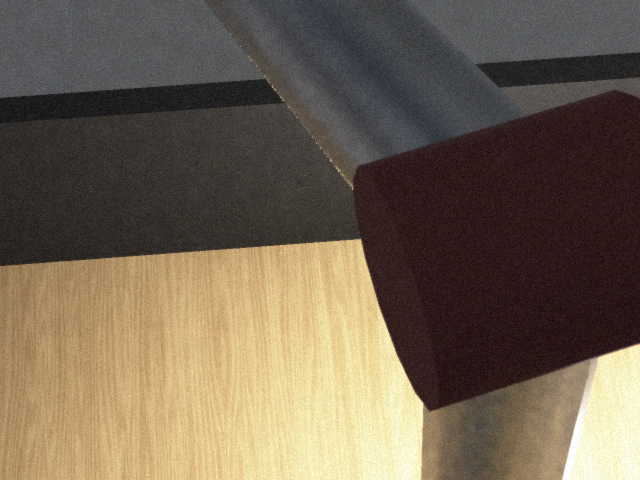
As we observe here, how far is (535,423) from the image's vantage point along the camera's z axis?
487 mm

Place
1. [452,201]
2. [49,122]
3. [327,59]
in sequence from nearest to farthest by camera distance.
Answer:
[452,201] < [327,59] < [49,122]

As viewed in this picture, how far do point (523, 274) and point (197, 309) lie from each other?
2.581ft

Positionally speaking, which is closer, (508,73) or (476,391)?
(476,391)

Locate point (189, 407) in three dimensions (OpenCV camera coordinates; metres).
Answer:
(-0.103, 0.133, 1.143)

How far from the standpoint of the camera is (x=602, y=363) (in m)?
1.157

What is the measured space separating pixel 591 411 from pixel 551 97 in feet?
0.905

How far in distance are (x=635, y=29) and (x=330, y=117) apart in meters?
1.926

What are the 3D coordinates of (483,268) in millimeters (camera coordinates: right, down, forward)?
(46, 8, 407)

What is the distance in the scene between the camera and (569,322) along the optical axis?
1.365 feet

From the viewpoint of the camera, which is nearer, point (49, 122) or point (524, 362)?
point (524, 362)

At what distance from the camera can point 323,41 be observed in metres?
0.506

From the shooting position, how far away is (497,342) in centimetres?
41.3

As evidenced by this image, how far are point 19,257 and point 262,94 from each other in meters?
0.306

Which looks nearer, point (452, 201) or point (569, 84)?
point (452, 201)

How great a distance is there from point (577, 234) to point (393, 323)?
0.077 m

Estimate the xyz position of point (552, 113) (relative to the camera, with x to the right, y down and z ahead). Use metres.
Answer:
(0.071, -0.039, 0.441)

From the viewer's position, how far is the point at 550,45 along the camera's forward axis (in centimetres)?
231.6

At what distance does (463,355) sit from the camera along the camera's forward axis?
412mm

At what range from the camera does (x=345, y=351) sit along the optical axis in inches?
45.75

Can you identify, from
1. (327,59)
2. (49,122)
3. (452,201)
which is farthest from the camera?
(49,122)

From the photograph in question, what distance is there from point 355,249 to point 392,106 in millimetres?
731

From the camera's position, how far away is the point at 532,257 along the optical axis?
408 mm
